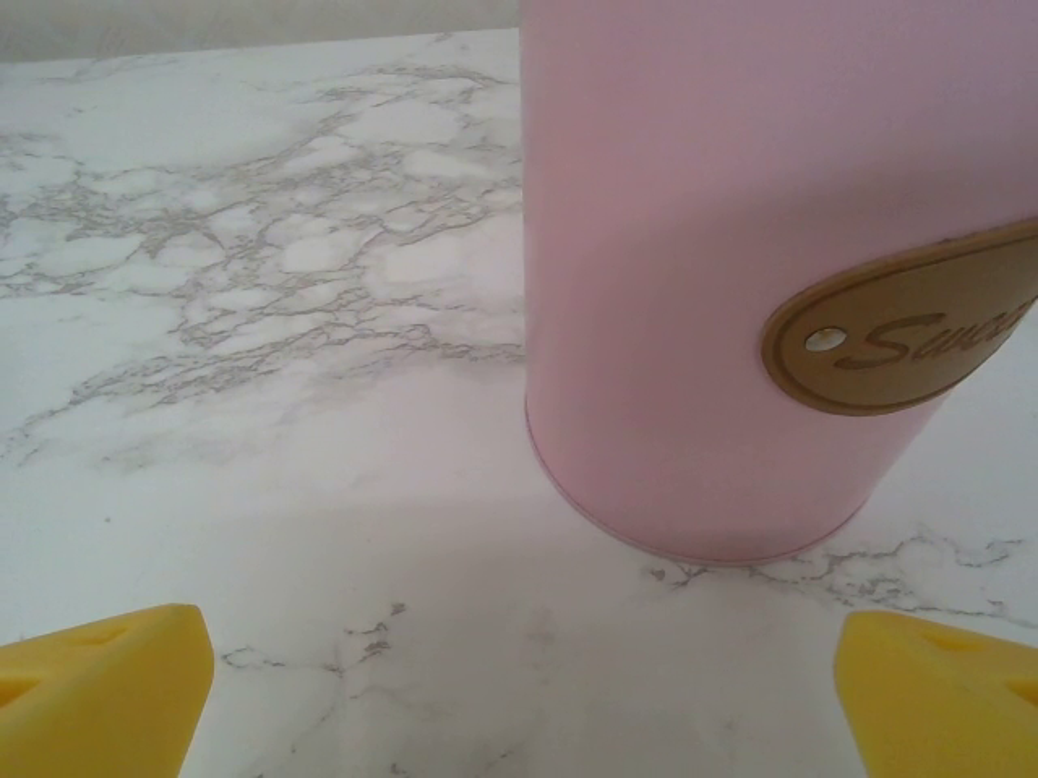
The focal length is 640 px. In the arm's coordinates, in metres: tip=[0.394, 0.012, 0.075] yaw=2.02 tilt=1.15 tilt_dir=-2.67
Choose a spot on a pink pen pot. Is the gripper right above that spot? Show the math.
Pink pen pot: at (714, 276)
Spot straight below the gripper: (532, 743)
Gap right in the image ~ 0.031 m
Gap up in the image ~ 0.043 m
Image right, in the arm's axes = (cos(yaw), sin(yaw)) = (cos(2.02), sin(2.02)) = (-0.434, 0.901)
Image up, in the arm's axes = (-sin(yaw), cos(yaw)) = (-0.901, -0.434)
Move = gap right * image right + gap up * image up = 0.031 * (-0.434, 0.901) + 0.043 * (-0.901, -0.434) = (-0.052, 0.009) m
New position = tip + move = (0.394, 0.012) + (-0.052, 0.009) = (0.342, 0.021) m
Length of the move = sqrt((-0.052)**2 + 0.009**2) = 0.053 m
Lined up (within 0.02 m)? 0.053 >= 0.02, so no
